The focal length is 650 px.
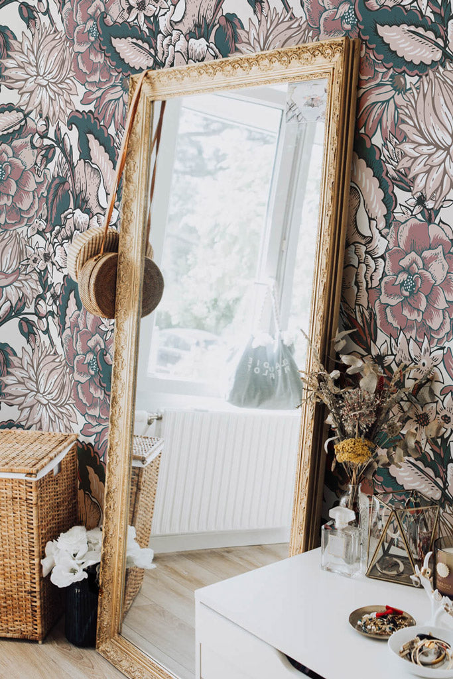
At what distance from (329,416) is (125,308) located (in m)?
0.80

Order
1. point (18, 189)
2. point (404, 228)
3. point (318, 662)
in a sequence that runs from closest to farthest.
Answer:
point (318, 662) < point (404, 228) < point (18, 189)

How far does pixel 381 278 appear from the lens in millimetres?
1493

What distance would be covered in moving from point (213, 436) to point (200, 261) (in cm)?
48

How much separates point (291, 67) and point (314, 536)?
1130 mm

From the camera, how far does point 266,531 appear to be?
162 centimetres

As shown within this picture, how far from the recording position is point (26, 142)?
8.00 feet

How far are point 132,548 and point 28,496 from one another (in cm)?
36

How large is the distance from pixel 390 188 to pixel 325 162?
6.4 inches

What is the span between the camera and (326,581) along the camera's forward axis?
51.9 inches

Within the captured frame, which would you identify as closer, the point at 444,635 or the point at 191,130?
the point at 444,635

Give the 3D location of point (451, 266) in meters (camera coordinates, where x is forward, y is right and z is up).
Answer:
(1.38, 0.48, 0.16)

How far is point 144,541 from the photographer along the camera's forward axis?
1.90 metres

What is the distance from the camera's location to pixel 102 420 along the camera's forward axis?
228 centimetres

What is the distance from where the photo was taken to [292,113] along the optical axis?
1.55 metres

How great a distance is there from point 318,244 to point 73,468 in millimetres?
1266

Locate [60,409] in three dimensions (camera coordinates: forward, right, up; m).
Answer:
(2.43, -0.63, -0.26)

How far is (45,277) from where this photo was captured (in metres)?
2.46

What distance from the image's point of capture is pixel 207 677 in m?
1.31

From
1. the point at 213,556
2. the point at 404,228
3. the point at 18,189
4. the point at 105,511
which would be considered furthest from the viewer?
the point at 18,189

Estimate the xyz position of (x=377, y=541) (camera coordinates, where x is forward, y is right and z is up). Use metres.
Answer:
(1.34, 0.31, -0.42)

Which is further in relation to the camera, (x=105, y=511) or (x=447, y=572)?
(x=105, y=511)

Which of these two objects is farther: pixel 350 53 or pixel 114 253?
pixel 114 253
